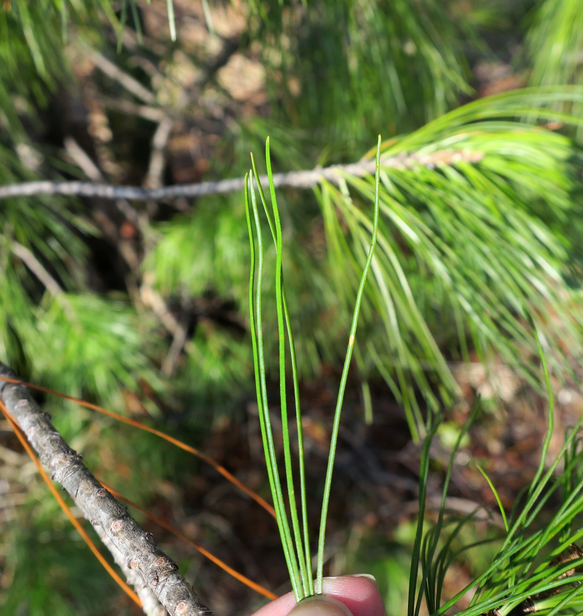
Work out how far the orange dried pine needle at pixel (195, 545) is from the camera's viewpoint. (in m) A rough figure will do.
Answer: 0.22
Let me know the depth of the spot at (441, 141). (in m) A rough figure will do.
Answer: 0.25
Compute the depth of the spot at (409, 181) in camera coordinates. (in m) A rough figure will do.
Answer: 0.25
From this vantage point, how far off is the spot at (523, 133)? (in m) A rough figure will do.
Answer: 0.24
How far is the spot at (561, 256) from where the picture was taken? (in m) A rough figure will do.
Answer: 0.24
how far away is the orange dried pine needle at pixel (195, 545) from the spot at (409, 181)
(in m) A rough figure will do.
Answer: 0.16
